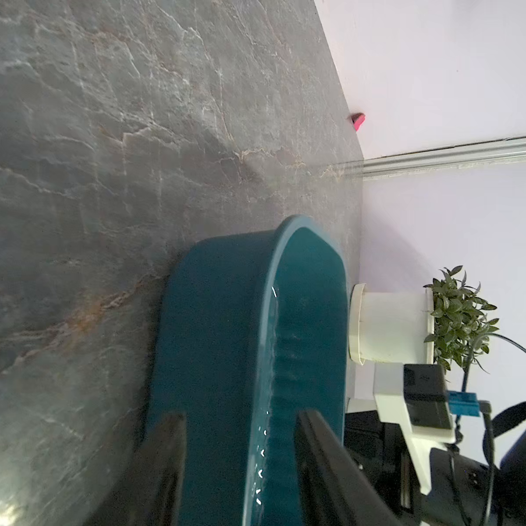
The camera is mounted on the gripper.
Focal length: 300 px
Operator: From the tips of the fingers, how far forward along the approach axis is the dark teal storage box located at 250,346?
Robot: About 2.1 centimetres, forward only.
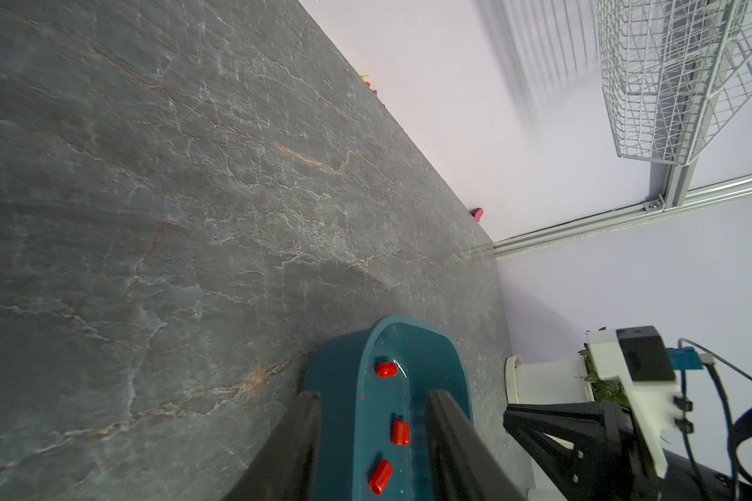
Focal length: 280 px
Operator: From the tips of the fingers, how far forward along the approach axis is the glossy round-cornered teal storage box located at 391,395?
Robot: About 11.9 centimetres, forward only.
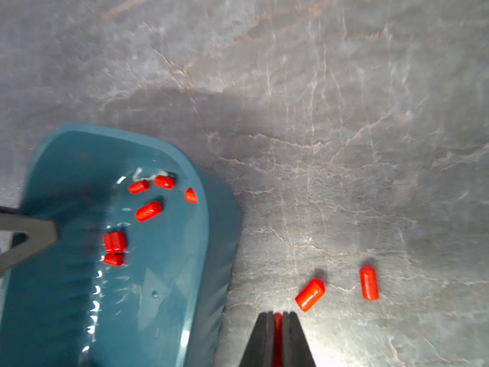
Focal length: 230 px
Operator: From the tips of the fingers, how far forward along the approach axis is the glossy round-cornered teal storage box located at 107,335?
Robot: About 7.7 centimetres, forward only.
